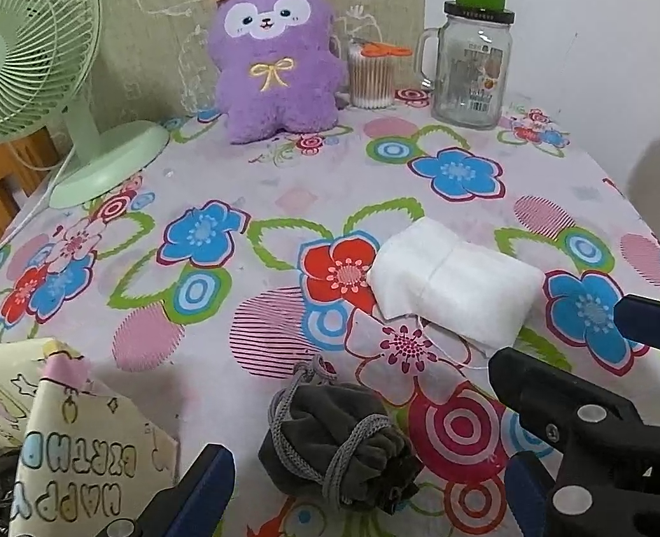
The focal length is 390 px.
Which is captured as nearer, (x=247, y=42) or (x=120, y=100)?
(x=247, y=42)

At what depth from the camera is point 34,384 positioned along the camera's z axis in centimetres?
11.4

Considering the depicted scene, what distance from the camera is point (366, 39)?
45.5cm

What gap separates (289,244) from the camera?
0.273 meters

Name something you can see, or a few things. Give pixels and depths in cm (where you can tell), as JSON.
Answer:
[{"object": "yellow paper gift bag", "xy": [63, 467], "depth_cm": 8.9}, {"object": "purple plush toy", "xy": [277, 69], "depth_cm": 36.0}, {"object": "dark grey drawstring pouch", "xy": [340, 454], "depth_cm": 13.3}, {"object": "green desk fan", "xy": [13, 65]}, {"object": "cotton-swab jar", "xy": [372, 75], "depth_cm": 41.4}, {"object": "glass mug jar", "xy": [471, 78]}]

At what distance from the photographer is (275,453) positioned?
0.470 feet

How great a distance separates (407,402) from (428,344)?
0.037 m

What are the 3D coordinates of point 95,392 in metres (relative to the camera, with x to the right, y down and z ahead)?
(-0.086, 0.039, 0.117)

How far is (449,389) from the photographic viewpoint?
184mm

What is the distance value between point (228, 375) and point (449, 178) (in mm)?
238

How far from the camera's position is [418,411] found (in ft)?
0.582

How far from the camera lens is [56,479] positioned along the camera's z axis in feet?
0.275

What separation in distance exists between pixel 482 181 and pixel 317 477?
27.6 centimetres

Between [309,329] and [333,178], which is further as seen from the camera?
[333,178]

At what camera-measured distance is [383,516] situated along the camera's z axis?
0.144 metres

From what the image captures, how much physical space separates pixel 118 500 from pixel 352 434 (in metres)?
0.094

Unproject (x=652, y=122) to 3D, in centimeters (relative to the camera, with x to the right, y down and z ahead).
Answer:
(55.6, -30.2, 49.2)

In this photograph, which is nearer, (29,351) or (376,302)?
(29,351)
